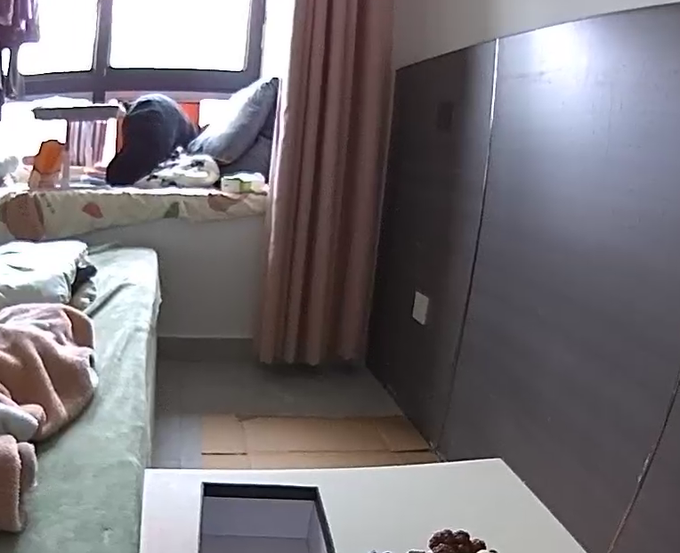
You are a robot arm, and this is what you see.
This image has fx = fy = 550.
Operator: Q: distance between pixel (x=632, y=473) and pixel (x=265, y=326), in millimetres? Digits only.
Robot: 1340
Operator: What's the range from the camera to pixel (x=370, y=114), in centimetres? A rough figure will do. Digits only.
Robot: 186
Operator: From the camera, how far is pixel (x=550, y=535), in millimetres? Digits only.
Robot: 490
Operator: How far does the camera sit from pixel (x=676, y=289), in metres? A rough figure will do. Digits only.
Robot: 0.77
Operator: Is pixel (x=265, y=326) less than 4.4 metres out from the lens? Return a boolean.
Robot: true
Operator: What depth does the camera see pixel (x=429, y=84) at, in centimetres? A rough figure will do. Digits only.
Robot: 169
